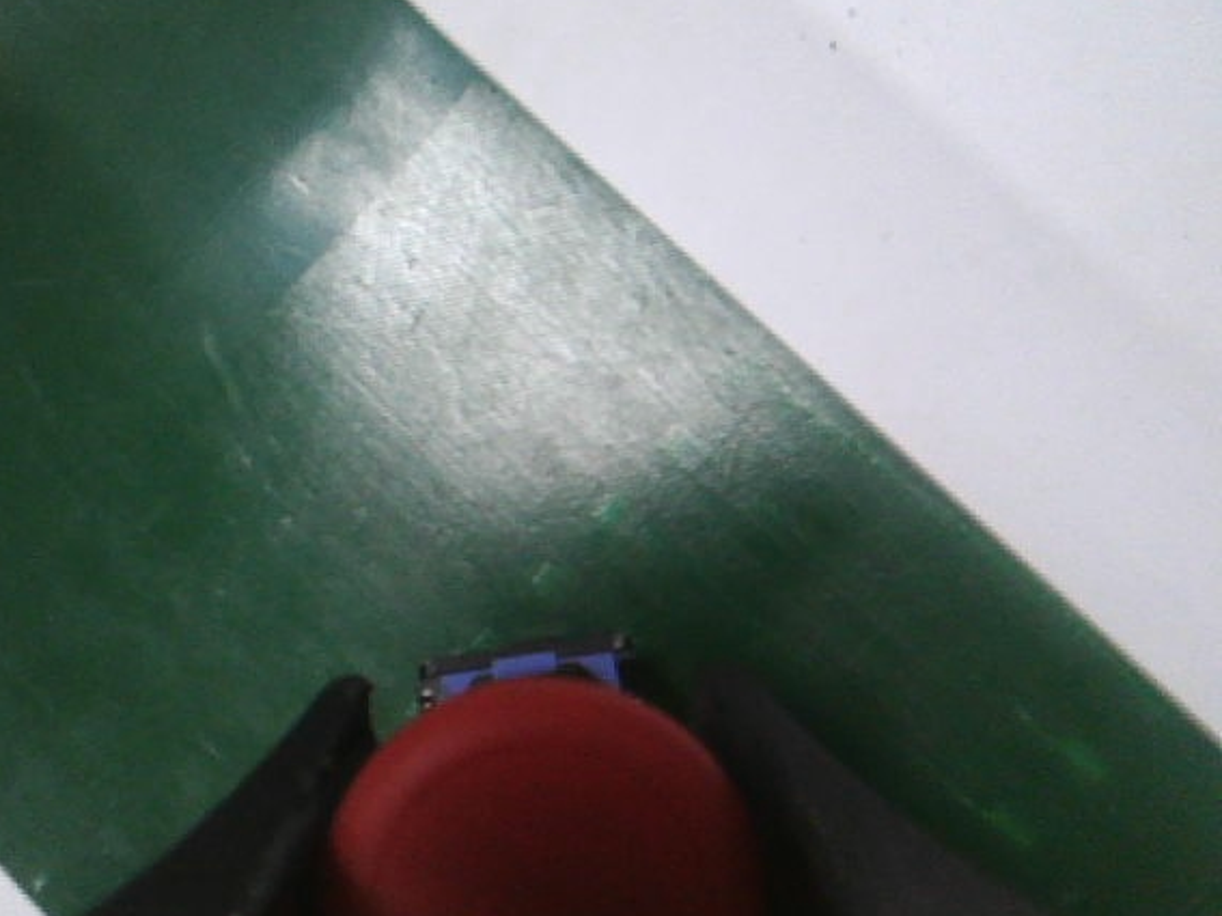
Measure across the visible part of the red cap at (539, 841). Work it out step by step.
Physical span ≈ 3.4 cm
Opposite edges: (330, 841), (753, 841)
Span in pixels = 753 - 330 = 423 px
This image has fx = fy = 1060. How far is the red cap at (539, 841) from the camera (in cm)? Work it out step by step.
Distance = focal length · physical span / span in pixels = 1060 · 3.4 / 423 = 8.5 cm
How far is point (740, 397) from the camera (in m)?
0.161
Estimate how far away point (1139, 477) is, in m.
0.223
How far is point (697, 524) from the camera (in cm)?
16.0
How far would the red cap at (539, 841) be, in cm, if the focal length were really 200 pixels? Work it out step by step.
Distance = focal length · physical span / span in pixels = 200 · 3.4 / 423 = 1.6 cm
